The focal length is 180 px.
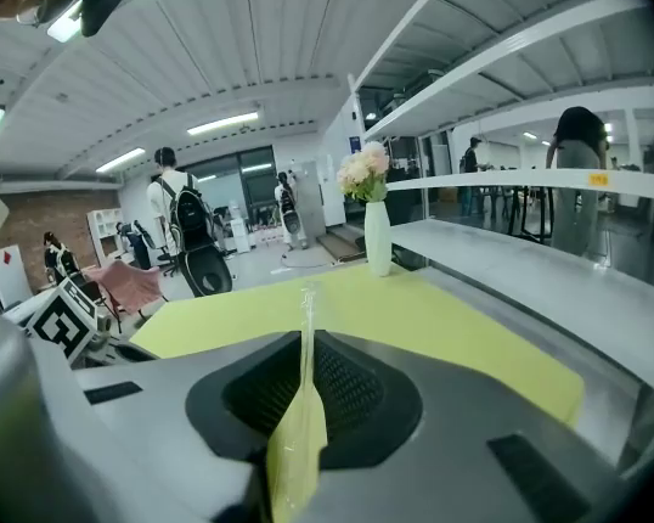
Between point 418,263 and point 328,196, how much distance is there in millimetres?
2820

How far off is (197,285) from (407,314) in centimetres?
150.9

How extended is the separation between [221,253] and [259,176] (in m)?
3.35

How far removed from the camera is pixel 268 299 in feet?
1.60

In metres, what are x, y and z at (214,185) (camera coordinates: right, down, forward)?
(-2.723, -1.818, 3.742)

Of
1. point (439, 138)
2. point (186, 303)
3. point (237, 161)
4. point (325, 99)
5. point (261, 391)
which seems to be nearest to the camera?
point (261, 391)

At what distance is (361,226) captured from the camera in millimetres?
3763

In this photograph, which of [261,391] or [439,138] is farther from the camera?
[439,138]

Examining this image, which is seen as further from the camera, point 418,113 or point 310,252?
point 310,252

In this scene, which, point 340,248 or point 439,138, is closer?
point 340,248

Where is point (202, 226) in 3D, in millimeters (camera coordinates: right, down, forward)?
(-971, -256, 1230)

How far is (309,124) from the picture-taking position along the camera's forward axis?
376.7 cm

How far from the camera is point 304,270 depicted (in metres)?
2.72

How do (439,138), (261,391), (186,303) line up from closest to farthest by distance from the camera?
1. (261,391)
2. (186,303)
3. (439,138)

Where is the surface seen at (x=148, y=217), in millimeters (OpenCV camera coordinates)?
(-4438, -1010, 3307)

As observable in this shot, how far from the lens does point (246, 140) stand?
3.50 meters

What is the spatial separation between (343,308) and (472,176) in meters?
0.72

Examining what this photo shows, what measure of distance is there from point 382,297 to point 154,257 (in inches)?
209.59

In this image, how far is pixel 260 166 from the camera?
3.91 m

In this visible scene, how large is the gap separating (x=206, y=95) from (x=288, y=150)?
2352 mm

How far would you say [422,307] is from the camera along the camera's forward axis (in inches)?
14.90

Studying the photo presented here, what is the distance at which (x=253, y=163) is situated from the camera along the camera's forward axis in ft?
12.62

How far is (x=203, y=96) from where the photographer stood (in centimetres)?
170.0
